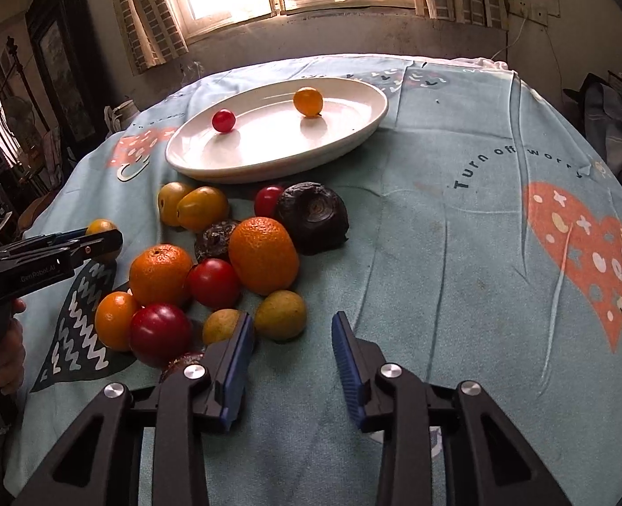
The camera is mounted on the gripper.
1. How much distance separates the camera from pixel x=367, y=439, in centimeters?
Around 9.8cm.
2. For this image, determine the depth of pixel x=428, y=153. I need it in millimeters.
Around 219mm.
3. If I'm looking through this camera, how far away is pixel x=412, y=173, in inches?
Around 8.1in.
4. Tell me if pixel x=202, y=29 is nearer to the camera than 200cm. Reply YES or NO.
YES.
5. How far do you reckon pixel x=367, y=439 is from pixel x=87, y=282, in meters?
Around 0.265m.
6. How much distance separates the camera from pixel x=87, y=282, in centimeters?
Around 19.7cm.
